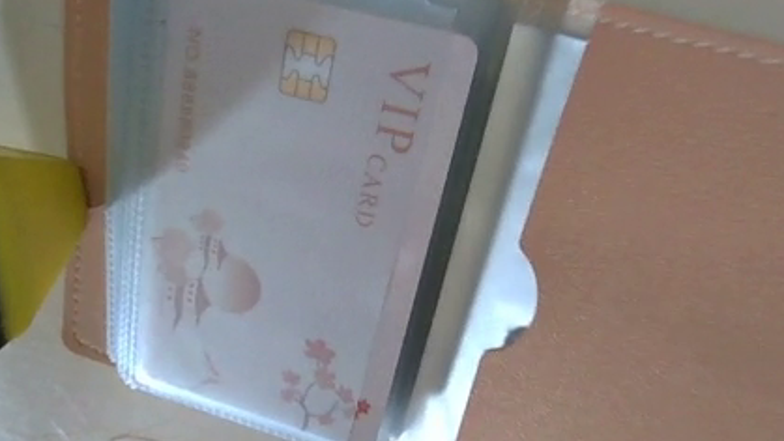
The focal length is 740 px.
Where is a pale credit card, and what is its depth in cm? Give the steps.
Pixel: (290, 210)
Opposite edges: (145, 183), (426, 246)
Span in pixels = sqrt((426 - 145)^2 + (246 - 183)^2) = 288 px
True span ≈ 5.7 cm
Depth = focal length * true span / span in pixels = 740 * 5.7 / 288 = 14.6 cm
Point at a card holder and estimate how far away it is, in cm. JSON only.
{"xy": [704, 284], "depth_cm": 14.0}
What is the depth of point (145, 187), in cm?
14.9
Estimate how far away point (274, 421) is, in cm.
16.1
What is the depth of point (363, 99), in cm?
12.9
